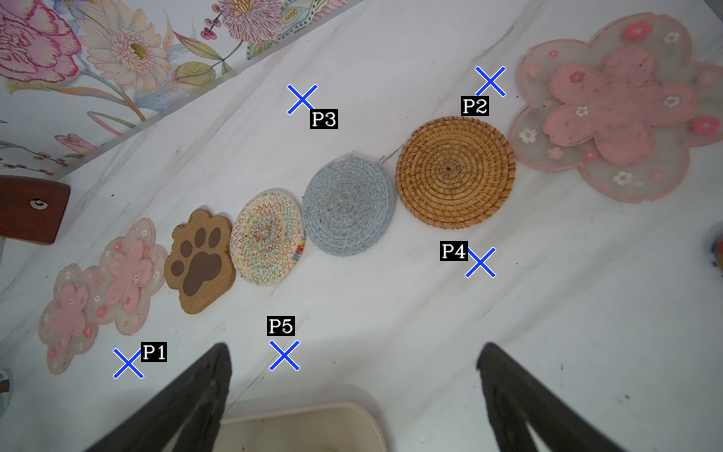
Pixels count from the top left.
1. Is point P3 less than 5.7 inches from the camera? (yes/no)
no
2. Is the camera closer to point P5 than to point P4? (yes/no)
no
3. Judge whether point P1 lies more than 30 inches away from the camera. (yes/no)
no
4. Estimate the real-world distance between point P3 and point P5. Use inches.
11.4
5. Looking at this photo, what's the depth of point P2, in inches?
10.0
